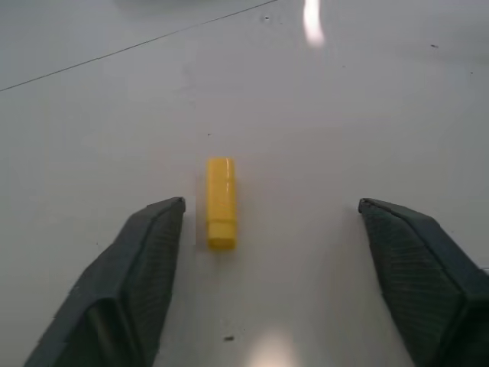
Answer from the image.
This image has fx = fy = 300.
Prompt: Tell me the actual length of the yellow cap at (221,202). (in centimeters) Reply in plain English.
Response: Looks like 3.1 cm.

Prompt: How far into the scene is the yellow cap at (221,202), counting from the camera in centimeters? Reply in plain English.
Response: Around 9.2 cm.

